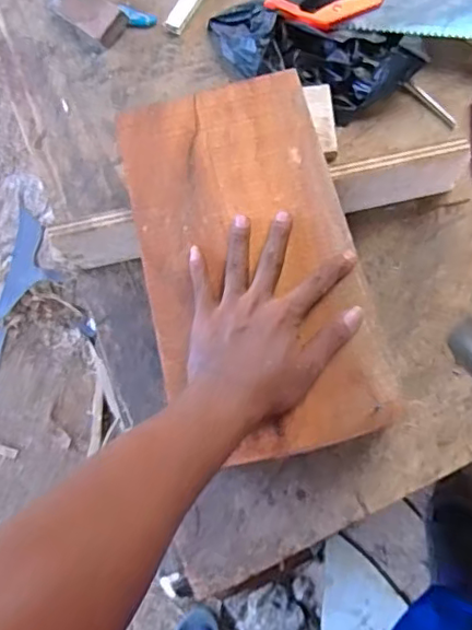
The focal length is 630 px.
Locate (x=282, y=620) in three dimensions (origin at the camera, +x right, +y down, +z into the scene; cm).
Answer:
(9.3, 58.7, 130.0)

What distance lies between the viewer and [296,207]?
0.577m

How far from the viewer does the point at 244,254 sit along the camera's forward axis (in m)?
0.560

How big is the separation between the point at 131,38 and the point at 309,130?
31.3cm

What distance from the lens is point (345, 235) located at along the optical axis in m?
0.567

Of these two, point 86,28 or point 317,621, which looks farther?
point 317,621

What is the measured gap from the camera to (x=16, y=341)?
1.543m

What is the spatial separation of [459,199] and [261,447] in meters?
0.364

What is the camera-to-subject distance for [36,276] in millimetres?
1553

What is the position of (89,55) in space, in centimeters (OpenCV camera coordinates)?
(-18.6, -32.8, 76.6)

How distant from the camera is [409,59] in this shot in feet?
2.191

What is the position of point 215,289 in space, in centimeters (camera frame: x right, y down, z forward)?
(-1.7, -2.4, 55.3)

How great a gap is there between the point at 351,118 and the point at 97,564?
559mm

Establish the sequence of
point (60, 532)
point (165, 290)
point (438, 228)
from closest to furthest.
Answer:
point (60, 532) → point (165, 290) → point (438, 228)

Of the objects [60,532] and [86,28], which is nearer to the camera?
[60,532]

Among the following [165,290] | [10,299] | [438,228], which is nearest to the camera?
[165,290]

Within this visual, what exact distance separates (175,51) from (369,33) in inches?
9.57

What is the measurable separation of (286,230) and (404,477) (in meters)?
0.262

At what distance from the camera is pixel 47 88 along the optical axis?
757 mm

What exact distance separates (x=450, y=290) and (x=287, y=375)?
0.838 feet

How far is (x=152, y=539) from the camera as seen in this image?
15.17 inches

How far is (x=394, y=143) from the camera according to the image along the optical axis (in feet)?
2.362

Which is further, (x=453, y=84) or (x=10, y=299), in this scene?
(x=10, y=299)
